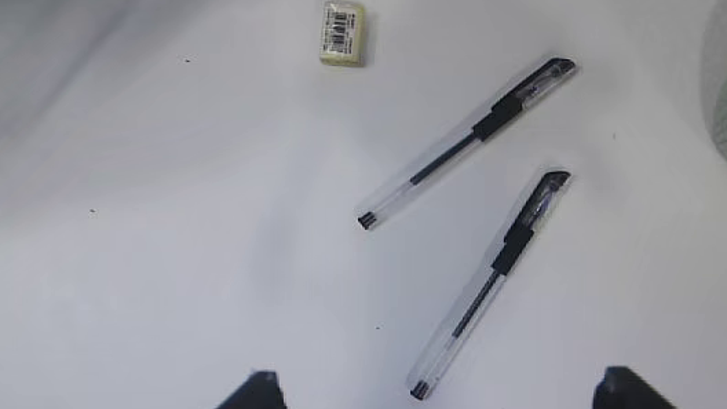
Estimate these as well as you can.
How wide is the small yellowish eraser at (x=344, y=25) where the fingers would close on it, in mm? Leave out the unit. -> 23
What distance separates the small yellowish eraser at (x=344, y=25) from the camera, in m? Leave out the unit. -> 0.379
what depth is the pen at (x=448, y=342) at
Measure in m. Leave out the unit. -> 0.377
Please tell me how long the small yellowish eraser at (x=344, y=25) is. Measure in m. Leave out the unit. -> 0.036
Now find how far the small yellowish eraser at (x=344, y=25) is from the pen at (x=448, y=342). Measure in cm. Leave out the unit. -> 18.6
